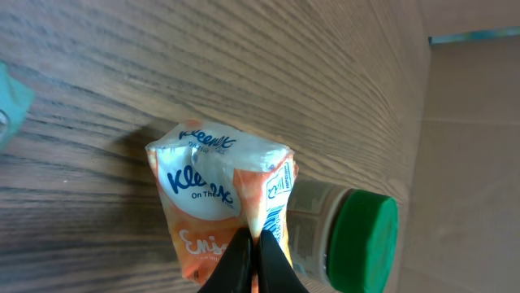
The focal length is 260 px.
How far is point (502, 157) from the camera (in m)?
0.571
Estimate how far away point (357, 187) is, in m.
0.365
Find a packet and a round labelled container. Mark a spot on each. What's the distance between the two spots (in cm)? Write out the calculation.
Packet: pixel (224, 171), depth: about 9.3 cm
Round labelled container: pixel (342, 218), depth: about 15.0 cm
Gap in the image plane: about 6.8 cm
Depth gap = 15.0 - 9.3 = 5.7 cm
Distance = sqrt(gap in the image plane^2 + depth gap^2) = sqrt(6.8^2 + 5.7^2) = 8.9 cm
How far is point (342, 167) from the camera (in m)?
0.315
